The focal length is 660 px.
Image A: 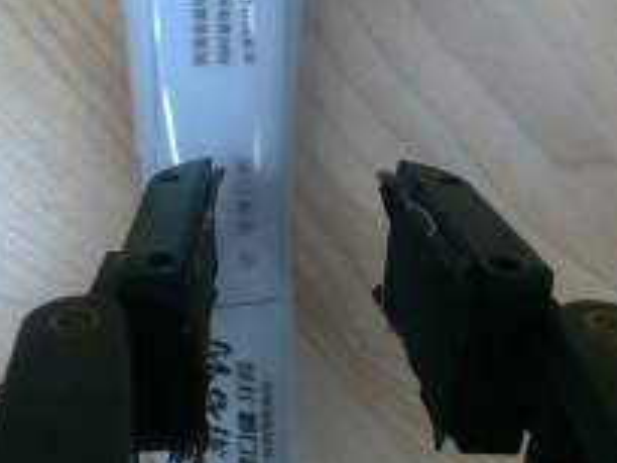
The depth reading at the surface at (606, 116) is 16 cm.
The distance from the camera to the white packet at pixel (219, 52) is 11 cm.
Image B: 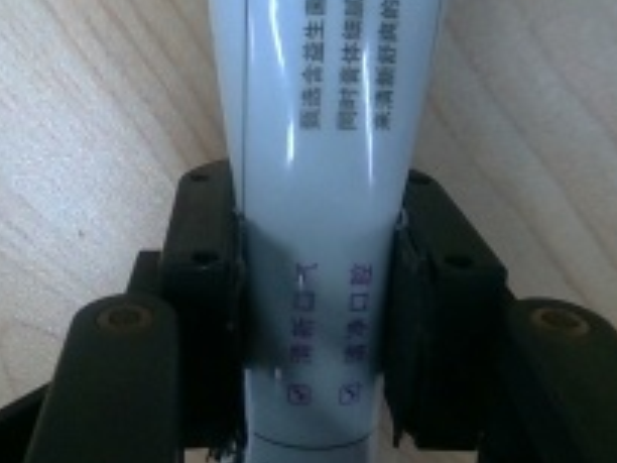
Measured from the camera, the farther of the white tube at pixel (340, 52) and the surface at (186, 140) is the surface at (186, 140).
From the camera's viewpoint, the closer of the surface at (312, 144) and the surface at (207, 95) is the surface at (312, 144).
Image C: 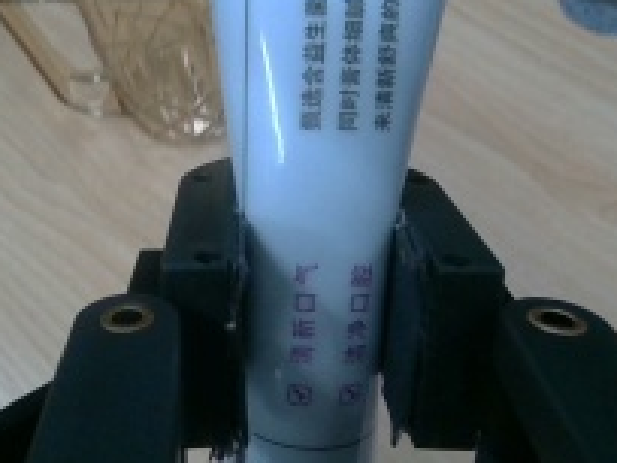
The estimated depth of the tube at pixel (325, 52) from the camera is 7 cm.
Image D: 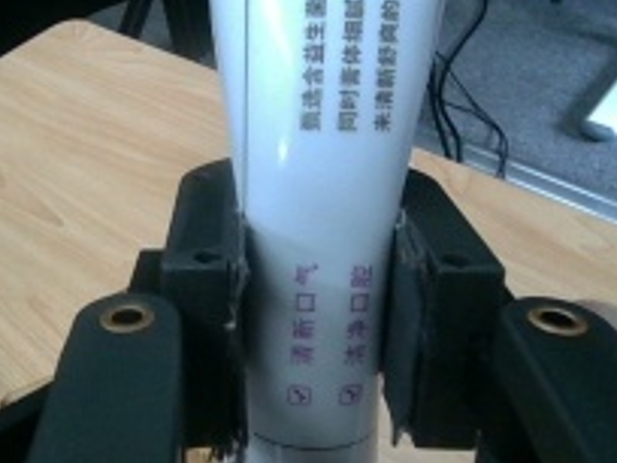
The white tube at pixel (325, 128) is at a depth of 8 cm.
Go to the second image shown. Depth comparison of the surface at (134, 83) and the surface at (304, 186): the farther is the surface at (134, 83).
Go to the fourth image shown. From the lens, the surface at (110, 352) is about 6 cm away.
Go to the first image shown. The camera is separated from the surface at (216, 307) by 12 cm.
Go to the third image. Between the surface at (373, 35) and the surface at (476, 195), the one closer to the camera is the surface at (373, 35).
